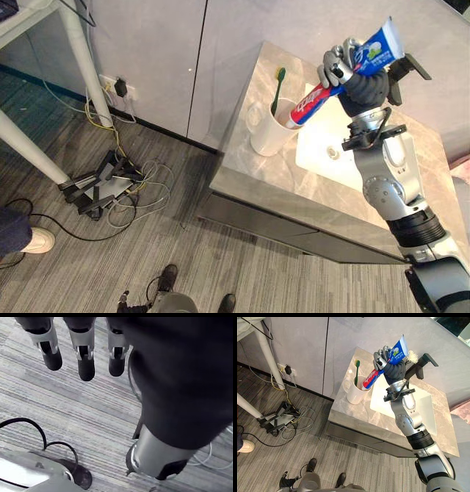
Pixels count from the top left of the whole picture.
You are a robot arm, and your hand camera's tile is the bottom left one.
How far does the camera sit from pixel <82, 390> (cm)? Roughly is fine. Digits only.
61
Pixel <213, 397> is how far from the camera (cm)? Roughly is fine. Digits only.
8
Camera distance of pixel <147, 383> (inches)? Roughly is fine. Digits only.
3
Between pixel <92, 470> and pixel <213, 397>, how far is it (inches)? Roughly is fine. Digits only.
21
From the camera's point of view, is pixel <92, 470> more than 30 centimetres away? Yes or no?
Yes
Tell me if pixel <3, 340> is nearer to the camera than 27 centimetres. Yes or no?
No
